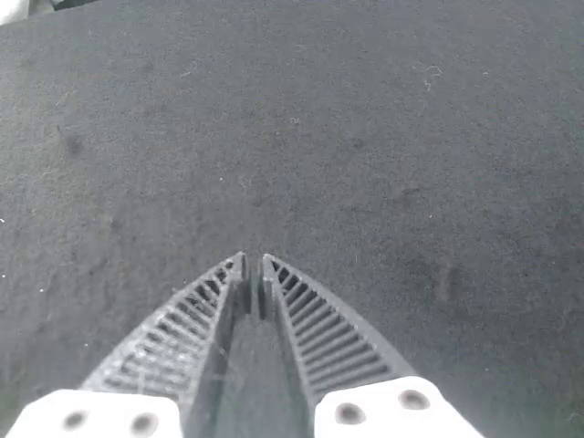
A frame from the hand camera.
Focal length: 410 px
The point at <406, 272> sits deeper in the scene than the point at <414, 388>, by 129 millimeters.
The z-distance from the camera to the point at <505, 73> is 260 millimeters.
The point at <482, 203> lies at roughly 222 millimeters from the camera.
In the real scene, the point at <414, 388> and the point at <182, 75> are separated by 274 millimeters, point to point.
